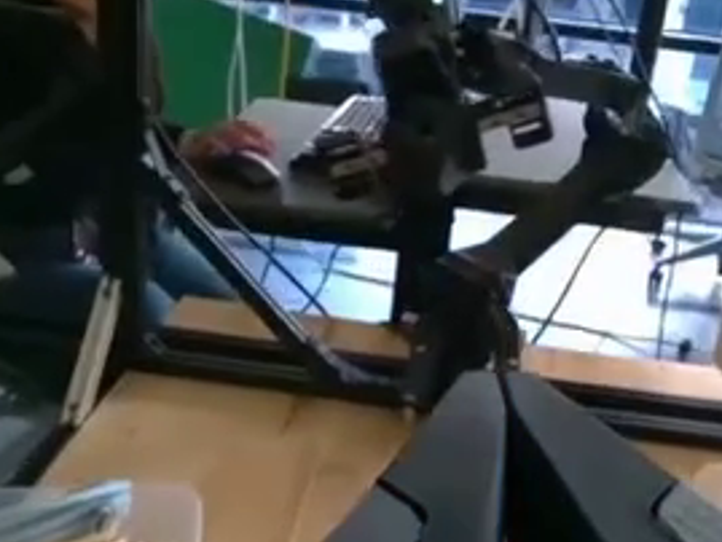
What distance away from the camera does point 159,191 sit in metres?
0.871

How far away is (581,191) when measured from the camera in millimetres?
904

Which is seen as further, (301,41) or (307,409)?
(301,41)

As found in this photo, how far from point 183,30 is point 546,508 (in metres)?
3.601

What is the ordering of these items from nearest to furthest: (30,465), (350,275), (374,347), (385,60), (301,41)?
(385,60) → (30,465) → (374,347) → (350,275) → (301,41)

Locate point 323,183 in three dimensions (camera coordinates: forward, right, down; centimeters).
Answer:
(137.0, -5.5, -13.7)

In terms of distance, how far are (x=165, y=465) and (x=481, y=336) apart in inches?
13.05

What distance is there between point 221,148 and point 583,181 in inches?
26.48

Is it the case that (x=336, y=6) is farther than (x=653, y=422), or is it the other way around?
(x=336, y=6)

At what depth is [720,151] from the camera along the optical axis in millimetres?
3370

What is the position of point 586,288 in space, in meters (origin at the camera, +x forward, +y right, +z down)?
(3.341, 0.887, 0.069)

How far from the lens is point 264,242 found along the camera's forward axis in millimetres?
1302

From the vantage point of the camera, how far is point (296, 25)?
4.048 m

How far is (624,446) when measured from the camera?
0.082 meters

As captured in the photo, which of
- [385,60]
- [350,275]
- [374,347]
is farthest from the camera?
[350,275]

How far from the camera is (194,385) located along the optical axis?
3.098 feet

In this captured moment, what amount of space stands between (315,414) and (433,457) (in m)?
0.838

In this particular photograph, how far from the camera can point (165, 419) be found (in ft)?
2.882

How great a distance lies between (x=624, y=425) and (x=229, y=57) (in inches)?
109.64

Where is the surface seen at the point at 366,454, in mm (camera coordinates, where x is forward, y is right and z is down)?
(848, 7, 178)

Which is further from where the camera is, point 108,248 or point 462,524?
point 108,248

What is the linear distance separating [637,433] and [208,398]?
17.79 inches

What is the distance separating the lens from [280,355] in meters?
0.981
